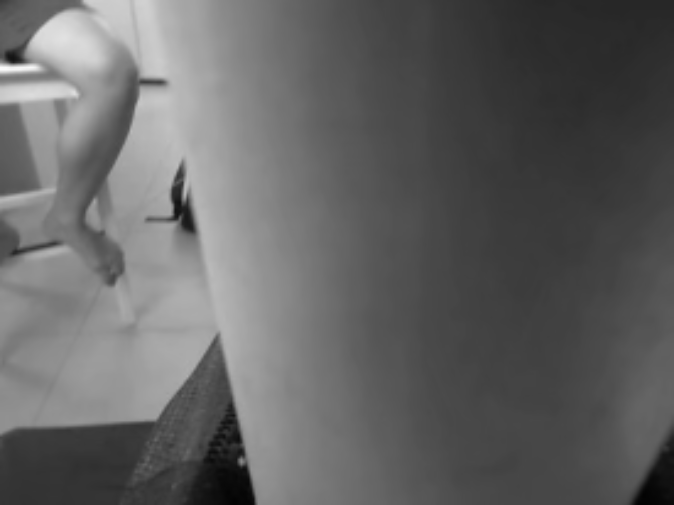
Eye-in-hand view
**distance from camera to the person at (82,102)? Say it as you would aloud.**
Ninety centimetres.

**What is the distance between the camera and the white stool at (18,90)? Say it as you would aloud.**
Ninety-one centimetres.

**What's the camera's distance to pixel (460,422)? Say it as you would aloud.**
Six centimetres.

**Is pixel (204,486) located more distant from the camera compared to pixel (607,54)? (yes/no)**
Yes.

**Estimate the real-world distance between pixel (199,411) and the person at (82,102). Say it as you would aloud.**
Ninety-eight centimetres.

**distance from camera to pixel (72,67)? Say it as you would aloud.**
Eighty-nine centimetres.

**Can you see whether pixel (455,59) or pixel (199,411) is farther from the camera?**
Pixel (199,411).

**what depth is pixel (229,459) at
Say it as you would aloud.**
Seven centimetres.

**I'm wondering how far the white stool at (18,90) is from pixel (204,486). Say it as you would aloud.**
One hundred seven centimetres.

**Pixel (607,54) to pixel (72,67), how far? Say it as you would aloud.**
One hundred three centimetres.

